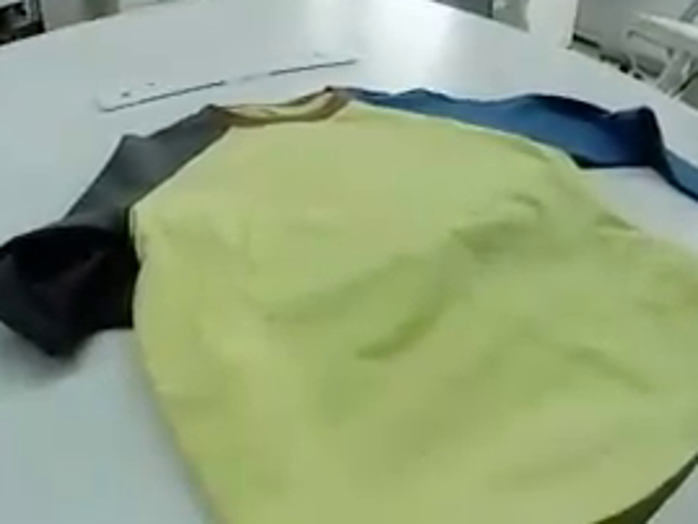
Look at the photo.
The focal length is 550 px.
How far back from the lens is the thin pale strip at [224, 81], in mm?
556 millimetres
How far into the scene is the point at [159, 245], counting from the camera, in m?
0.272 metres
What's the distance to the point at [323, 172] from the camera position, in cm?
37.5 centimetres
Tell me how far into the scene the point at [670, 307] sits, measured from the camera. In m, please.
0.280 metres
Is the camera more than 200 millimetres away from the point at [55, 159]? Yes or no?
yes
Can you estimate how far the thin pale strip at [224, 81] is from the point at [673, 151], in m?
0.481 metres
